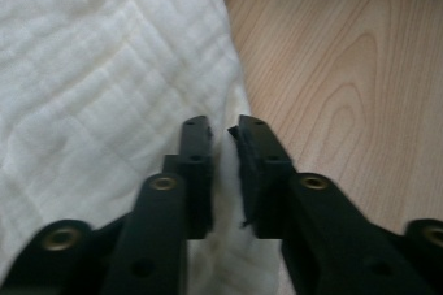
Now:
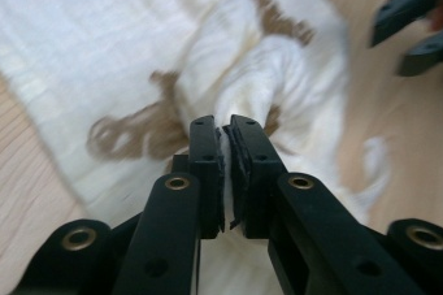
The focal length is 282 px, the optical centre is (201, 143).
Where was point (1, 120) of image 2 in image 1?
out of view
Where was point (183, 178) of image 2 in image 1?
on the gripper
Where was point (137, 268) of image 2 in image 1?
on the gripper
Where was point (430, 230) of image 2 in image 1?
on the gripper
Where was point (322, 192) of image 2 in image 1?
on the gripper
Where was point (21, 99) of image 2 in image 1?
out of view
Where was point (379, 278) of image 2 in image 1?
on the gripper
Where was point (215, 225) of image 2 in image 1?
on the gripper
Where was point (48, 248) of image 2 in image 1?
on the gripper
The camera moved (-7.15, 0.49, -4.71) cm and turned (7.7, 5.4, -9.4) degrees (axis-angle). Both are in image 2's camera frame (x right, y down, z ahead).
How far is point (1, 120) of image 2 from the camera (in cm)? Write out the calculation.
Same point in image 1: out of view, so can't triangulate
Estimated depth ≈ 13.0 cm
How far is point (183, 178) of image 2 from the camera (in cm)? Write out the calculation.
Same point in image 1: it moves with the camera, so can't triangulate
Estimated depth ≈ 7.5 cm
